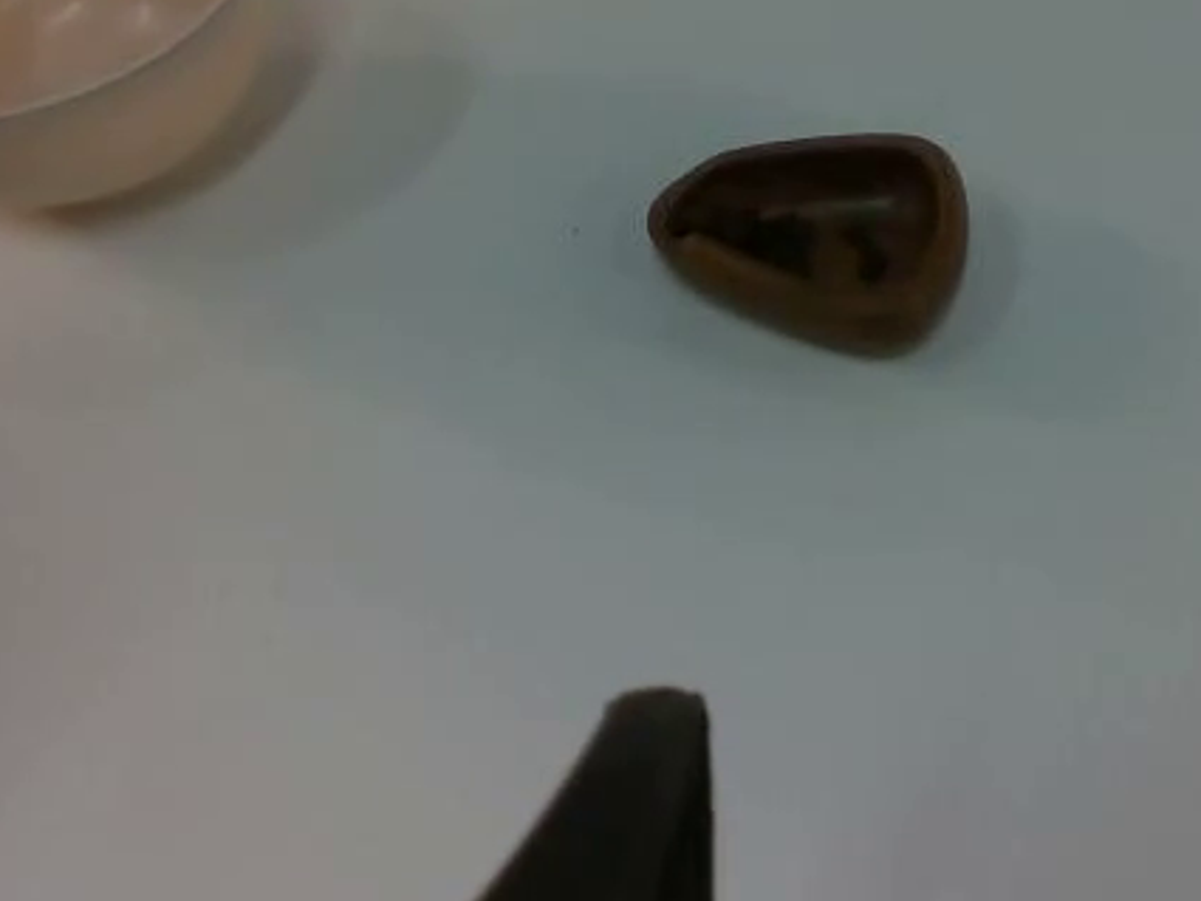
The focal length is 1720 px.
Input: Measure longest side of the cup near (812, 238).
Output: Approximately 9.1 centimeters.
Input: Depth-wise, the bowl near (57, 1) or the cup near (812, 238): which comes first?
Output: Going with the cup.
